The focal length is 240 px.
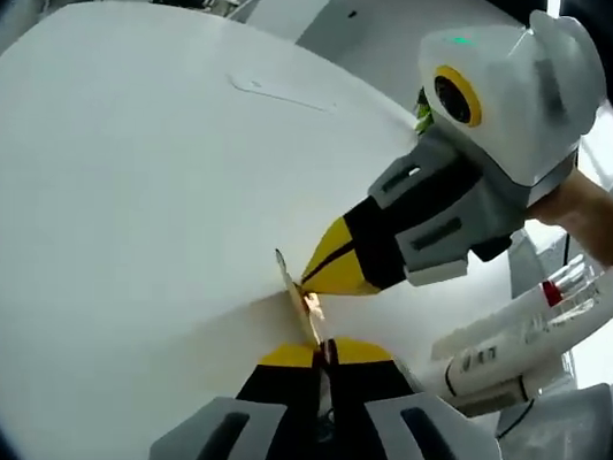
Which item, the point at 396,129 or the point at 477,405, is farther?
the point at 396,129

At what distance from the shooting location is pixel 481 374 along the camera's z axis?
0.361 ft

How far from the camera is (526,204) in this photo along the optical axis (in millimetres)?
72

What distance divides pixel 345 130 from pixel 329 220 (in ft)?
0.80

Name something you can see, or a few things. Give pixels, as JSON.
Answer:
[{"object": "red-capped clear bottle", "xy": [562, 284]}, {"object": "gold sachet", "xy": [297, 292]}]

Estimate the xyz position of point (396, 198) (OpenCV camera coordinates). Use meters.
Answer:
(0.050, -0.018, 0.128)

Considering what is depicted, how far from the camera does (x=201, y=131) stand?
189 mm

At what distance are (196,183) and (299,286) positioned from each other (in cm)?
10.0

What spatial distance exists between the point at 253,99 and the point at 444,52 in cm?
26.8

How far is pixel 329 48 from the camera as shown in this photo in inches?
100.36

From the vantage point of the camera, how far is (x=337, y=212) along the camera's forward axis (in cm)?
23.2

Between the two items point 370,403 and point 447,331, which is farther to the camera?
point 447,331

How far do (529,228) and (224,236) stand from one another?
2.62m

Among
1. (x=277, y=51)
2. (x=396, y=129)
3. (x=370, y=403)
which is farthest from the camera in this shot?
(x=396, y=129)

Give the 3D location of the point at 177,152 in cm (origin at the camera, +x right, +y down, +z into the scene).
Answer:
(-9.9, -5.8, 16.1)

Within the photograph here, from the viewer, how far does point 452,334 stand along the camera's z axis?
0.18 m

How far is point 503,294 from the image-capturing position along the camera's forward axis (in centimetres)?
45.8

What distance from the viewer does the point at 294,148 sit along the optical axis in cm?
25.7
